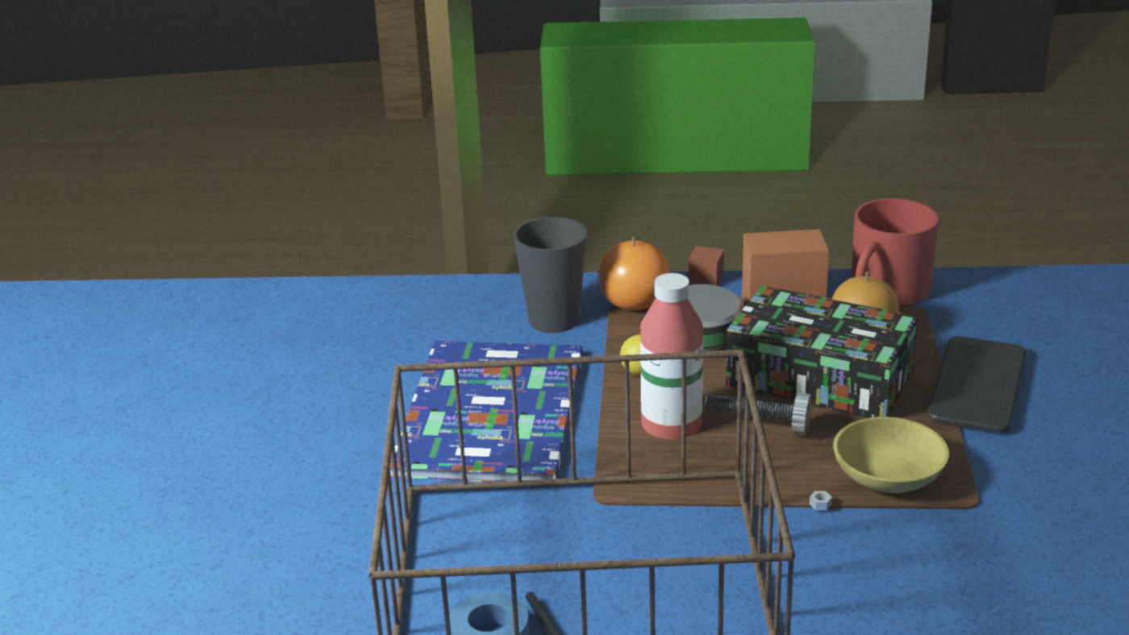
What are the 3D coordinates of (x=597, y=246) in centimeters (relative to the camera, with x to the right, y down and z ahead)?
(7.1, -15.3, 337.4)

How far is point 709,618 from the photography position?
1214mm

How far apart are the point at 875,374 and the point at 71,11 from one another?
11.180 feet

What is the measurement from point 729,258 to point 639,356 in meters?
2.033

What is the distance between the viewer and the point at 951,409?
4.709 feet

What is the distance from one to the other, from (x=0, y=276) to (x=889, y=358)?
8.077ft

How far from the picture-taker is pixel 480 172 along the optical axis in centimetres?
292.0

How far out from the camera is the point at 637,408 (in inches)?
57.87

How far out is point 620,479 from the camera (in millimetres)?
1364

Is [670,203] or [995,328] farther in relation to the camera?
[670,203]

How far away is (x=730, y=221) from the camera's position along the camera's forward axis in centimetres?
346.0

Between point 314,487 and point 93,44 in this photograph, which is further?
point 93,44

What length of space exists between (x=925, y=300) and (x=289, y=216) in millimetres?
2185

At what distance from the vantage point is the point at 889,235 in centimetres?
158.4

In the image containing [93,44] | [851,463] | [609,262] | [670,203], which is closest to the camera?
[851,463]

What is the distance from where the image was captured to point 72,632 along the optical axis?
4.021 feet

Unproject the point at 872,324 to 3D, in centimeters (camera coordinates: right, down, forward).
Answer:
(29.1, 0.6, 146.6)
